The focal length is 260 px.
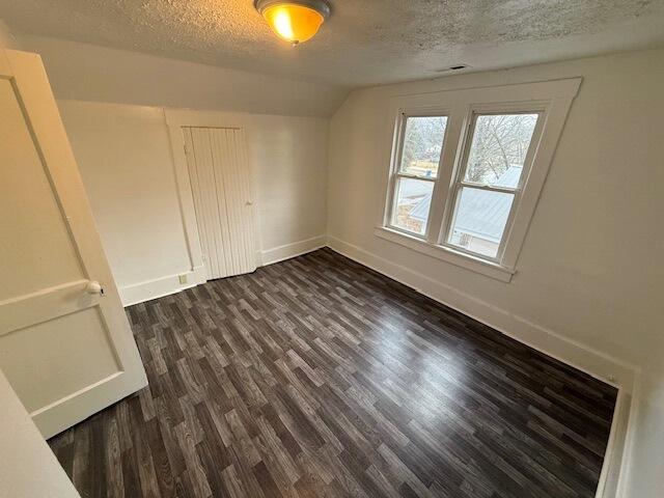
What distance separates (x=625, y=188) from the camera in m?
1.76

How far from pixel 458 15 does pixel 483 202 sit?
174cm

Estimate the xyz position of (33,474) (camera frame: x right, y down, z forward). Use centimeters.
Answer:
(-87, 66, 76)

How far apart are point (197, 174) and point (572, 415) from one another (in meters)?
3.82

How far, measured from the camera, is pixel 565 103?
1870mm

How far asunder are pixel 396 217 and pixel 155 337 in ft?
9.52

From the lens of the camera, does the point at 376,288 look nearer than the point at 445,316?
No

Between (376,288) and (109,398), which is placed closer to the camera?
(109,398)

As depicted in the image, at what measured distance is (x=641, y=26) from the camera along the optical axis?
1.23 metres

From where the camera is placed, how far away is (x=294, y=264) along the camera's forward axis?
3789 millimetres

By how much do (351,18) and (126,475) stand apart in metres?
2.61

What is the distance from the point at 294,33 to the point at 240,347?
2.21m

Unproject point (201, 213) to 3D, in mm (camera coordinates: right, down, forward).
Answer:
(-1501, -413, 2992)

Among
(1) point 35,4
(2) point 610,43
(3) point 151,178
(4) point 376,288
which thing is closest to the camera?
(1) point 35,4

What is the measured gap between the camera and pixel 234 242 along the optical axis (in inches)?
130

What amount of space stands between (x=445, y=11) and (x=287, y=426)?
2.36 meters

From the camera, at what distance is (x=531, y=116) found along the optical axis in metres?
2.10

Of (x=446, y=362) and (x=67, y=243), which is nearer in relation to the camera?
(x=67, y=243)

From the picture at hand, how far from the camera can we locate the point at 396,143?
10.0 feet

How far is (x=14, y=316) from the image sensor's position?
130cm

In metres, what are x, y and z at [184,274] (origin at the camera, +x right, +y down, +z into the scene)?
(-1.73, 0.30, 3.04)

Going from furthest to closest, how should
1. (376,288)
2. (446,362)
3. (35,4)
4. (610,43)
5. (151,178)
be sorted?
(376,288) → (151,178) → (446,362) → (610,43) → (35,4)

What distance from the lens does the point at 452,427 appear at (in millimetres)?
1666
